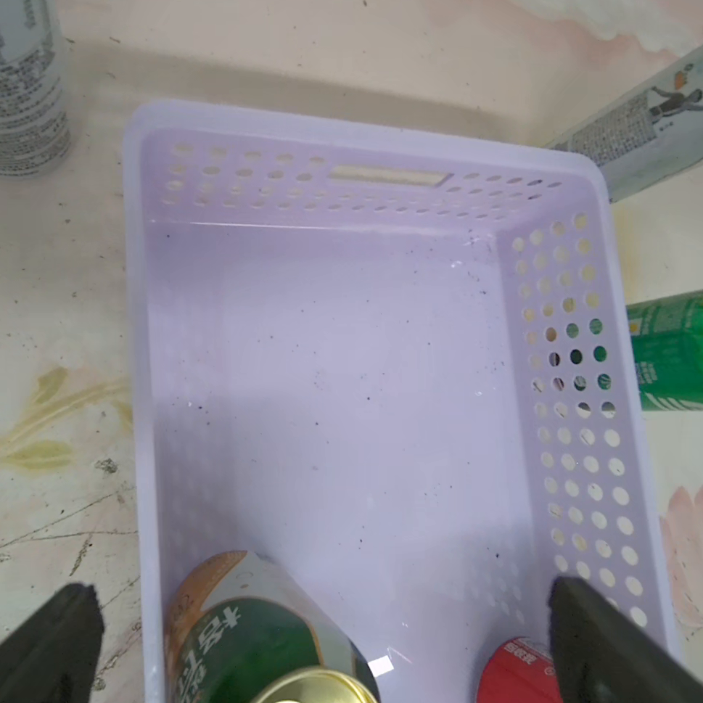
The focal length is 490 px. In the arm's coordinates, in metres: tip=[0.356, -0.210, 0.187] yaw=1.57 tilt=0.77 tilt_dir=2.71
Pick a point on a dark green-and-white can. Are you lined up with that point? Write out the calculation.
Dark green-and-white can: at (260, 662)
Going straight down, the gripper lands at: (200, 509)
Offset right in the picture ≈ 0.006 m
Offset up in the picture ≈ -0.032 m
Picture right, in the arm's axes = (cos(yaw), sin(yaw)) = (cos(1.57), sin(1.57)) = (0.001, 1.000)
Picture up, in the arm's axes = (-sin(yaw), cos(yaw)) = (-1.000, 0.001)
Move = offset right × picture right + offset up × picture up = 0.006 × (0.001, 1.000) + (-0.032) × (-1.000, 0.001) = (0.032, 0.006) m
Goal = tip + move = (0.356, -0.210) + (0.032, 0.006) = (0.388, -0.204) m
Distance to move = √(0.032² + 0.006²) = 0.033 m
Lined up (within 0.02 m)? 0.033 ≥ 0.02, so no
